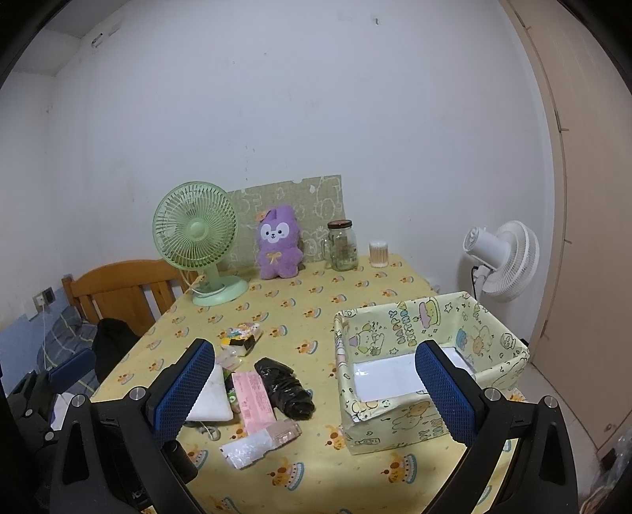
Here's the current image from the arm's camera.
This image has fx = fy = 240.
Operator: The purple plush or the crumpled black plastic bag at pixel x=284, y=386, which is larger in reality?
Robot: The purple plush.
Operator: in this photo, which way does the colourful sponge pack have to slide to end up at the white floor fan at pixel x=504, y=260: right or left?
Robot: Right.
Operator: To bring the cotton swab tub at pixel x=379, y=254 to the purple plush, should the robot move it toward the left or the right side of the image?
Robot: Left.
